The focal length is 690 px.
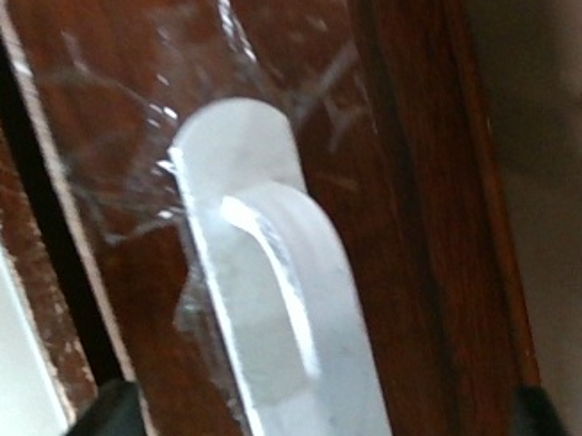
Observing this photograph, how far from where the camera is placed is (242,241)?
7.29 inches

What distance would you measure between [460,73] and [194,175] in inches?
6.87

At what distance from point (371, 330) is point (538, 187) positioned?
103mm

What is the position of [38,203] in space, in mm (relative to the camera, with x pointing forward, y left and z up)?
(254, 88, 6)

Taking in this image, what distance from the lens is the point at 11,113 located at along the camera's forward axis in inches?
9.61

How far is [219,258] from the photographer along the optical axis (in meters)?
0.187

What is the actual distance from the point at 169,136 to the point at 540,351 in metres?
0.234

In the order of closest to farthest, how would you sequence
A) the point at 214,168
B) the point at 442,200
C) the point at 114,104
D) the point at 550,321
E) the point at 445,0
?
1. the point at 214,168
2. the point at 114,104
3. the point at 445,0
4. the point at 442,200
5. the point at 550,321

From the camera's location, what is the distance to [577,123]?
0.903 ft

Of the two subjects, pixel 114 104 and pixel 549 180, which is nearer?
pixel 114 104

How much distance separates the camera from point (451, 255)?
0.333m

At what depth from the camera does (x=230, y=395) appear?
0.948ft

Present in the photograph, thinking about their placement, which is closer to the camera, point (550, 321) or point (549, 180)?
point (549, 180)

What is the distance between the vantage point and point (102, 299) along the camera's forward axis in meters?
0.261

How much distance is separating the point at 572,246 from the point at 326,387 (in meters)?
0.190

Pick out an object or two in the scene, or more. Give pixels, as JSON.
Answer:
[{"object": "white handle", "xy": [285, 333]}]

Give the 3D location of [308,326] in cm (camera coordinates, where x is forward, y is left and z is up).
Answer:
(16.2, -0.5, -2.5)

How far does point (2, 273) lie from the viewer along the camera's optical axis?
0.262 metres
